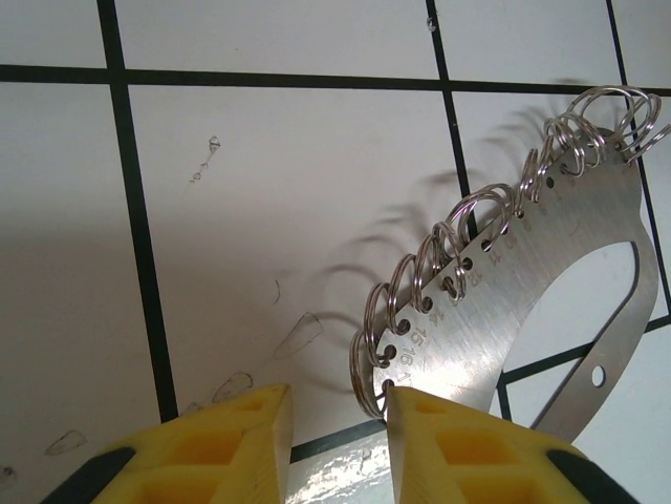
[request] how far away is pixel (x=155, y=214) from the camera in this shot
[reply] 3.9 inches
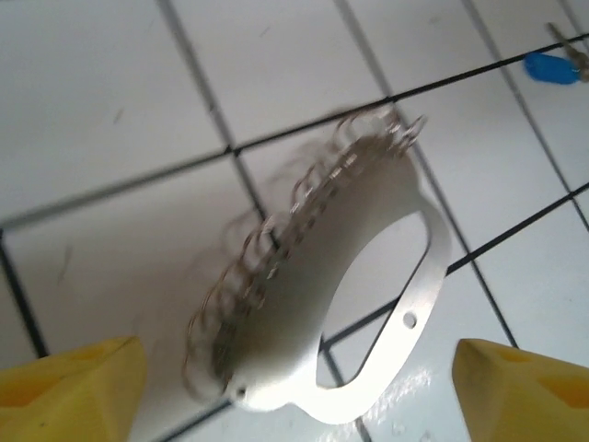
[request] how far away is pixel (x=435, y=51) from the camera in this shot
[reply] 9.0 inches
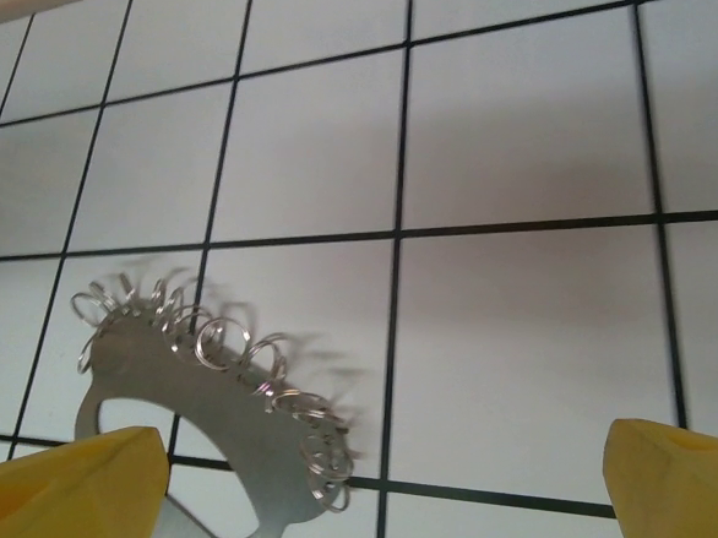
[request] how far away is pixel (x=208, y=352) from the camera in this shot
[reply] 8.8 inches
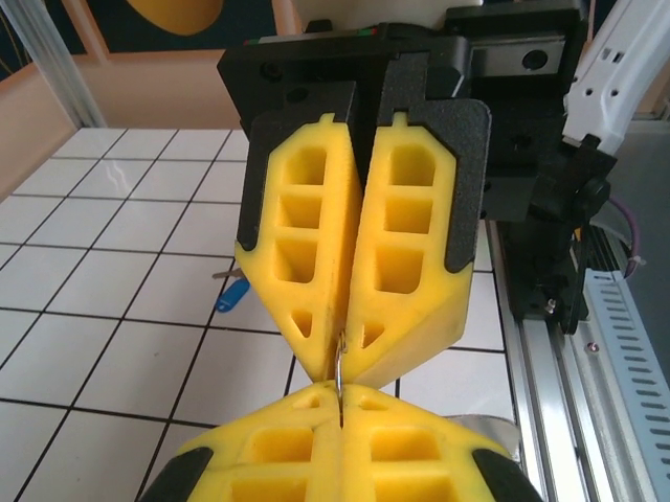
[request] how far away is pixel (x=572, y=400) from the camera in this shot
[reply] 14.0 inches
